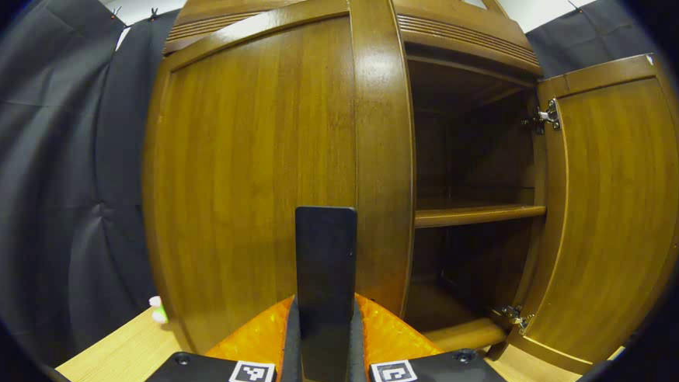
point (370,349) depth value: 81 millimetres
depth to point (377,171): 146 millimetres
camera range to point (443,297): 518 millimetres
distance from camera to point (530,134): 313 millimetres
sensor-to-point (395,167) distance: 143 millimetres
